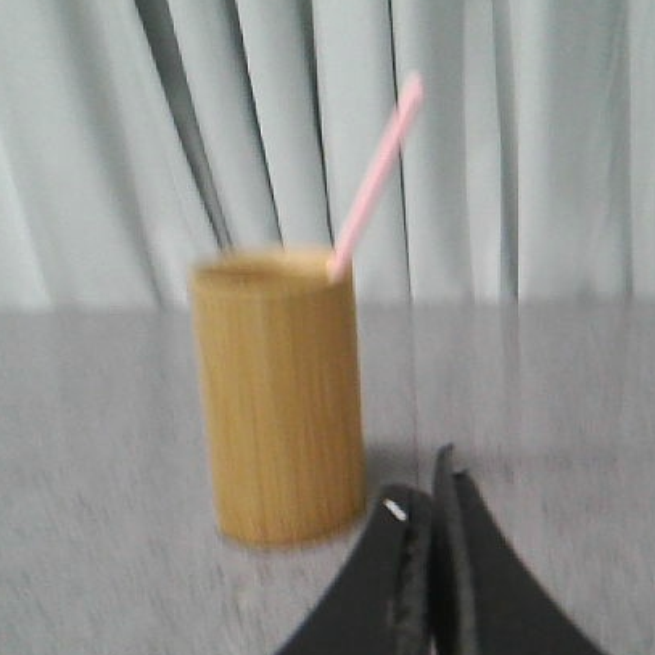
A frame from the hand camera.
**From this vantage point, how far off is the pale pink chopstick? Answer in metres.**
0.378

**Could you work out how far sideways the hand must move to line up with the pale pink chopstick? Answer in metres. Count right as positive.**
-0.032

